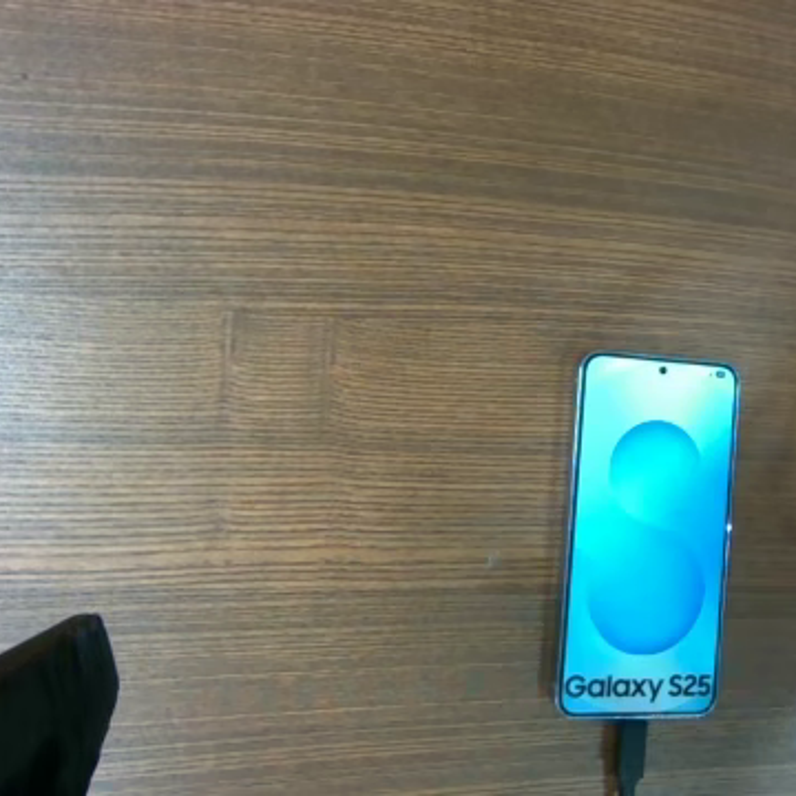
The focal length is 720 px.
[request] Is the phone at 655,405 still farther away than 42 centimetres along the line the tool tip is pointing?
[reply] Nope.
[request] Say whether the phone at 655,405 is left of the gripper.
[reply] Nope.
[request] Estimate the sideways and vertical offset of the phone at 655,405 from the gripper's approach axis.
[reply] Right: 7.6 centimetres / down: 5.8 centimetres.
